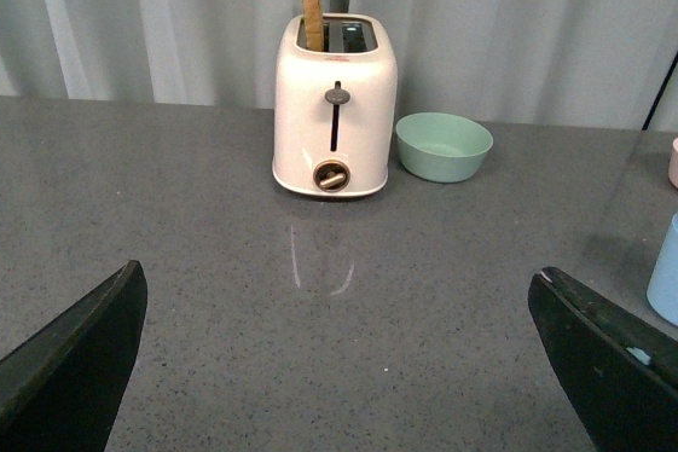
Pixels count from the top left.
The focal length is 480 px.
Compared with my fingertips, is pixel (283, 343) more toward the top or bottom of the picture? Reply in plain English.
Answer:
Pixel (283, 343) is closer to the bottom edge than the fingertips.
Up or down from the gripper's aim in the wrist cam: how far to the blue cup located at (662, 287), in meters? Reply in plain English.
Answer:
Move 0.218 meters down.
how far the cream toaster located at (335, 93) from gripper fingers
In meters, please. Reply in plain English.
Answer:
Something like 0.376 meters.
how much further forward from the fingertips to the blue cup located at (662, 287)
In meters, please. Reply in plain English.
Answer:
That'd be 0.233 meters.
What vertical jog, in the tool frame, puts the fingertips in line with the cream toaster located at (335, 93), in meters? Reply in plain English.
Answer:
It's 0.090 meters down.
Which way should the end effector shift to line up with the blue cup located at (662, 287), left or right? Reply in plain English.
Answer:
Going by the photo, right.
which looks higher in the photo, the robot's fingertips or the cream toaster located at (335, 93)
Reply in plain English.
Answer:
In the photo, the cream toaster located at (335, 93) appears higher than the robot's fingertips.
